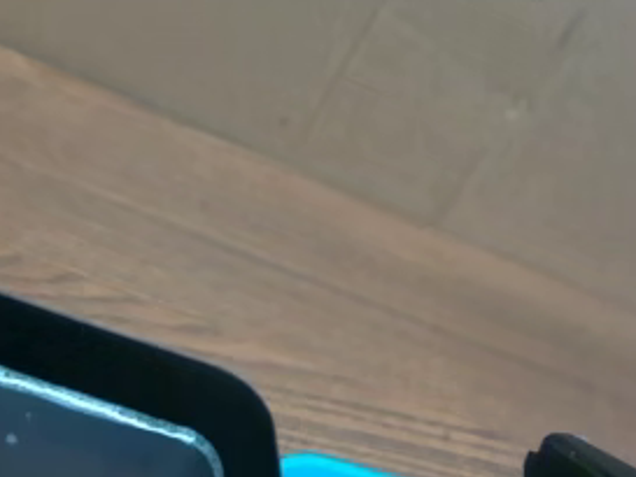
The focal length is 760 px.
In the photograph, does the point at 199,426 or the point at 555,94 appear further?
the point at 555,94

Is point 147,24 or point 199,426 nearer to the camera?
point 199,426

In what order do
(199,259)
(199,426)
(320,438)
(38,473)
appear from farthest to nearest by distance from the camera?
(199,259) → (320,438) → (199,426) → (38,473)

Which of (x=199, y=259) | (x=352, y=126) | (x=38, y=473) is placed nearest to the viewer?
(x=38, y=473)

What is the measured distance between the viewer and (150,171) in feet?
1.681

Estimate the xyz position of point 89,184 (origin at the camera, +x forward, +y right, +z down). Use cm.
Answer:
(45.8, -14.2, -3.3)

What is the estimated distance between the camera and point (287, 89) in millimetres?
619

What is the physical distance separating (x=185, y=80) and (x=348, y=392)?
0.978ft

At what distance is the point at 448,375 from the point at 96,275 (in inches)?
9.15

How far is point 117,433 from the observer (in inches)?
11.84

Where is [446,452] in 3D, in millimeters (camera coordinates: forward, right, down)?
(434, 66, 115)

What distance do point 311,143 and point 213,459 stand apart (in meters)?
0.378

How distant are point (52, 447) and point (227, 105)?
0.389 metres

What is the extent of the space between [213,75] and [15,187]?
23.2 cm

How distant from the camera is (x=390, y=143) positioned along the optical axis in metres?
0.657

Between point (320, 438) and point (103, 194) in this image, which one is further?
point (103, 194)

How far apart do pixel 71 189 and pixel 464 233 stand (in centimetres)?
38.9

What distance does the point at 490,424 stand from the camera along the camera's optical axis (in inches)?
18.95

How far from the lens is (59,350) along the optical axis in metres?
0.293

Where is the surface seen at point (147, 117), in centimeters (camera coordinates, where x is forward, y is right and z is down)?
(58.0, -13.3, -9.5)

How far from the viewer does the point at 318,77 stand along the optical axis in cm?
61.7

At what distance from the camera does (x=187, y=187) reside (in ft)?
1.711

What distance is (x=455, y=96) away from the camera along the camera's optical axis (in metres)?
0.643
